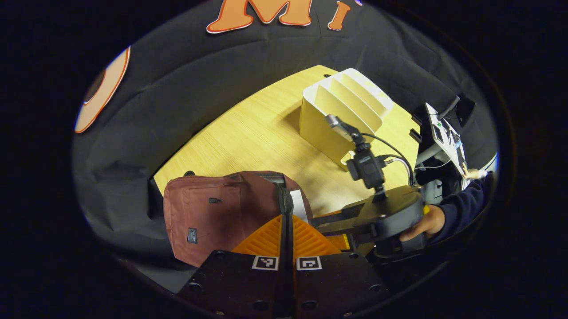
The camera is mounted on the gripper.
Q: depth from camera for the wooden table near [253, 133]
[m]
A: ~0.52 m
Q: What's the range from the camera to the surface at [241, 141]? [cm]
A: ~51 cm
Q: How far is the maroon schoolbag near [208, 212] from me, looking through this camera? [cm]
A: ~33 cm
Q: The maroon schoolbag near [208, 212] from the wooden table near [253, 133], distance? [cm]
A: ~36 cm
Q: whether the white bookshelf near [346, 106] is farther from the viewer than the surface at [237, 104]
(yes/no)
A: no
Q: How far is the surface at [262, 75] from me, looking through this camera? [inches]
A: ~20 in
